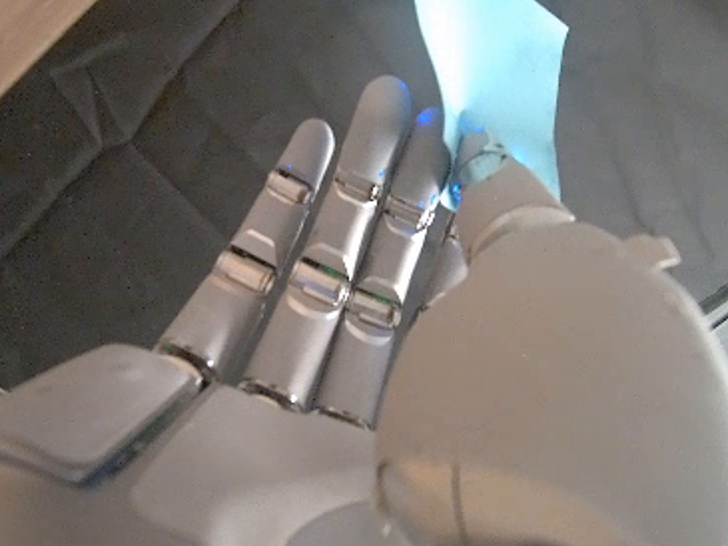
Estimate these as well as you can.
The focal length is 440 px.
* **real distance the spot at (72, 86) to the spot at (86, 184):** 10.0 cm.
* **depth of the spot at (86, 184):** 54.9 cm.
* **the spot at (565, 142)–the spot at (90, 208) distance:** 62.5 cm.
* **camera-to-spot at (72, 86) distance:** 51.5 cm.
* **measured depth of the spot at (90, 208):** 55.8 cm.
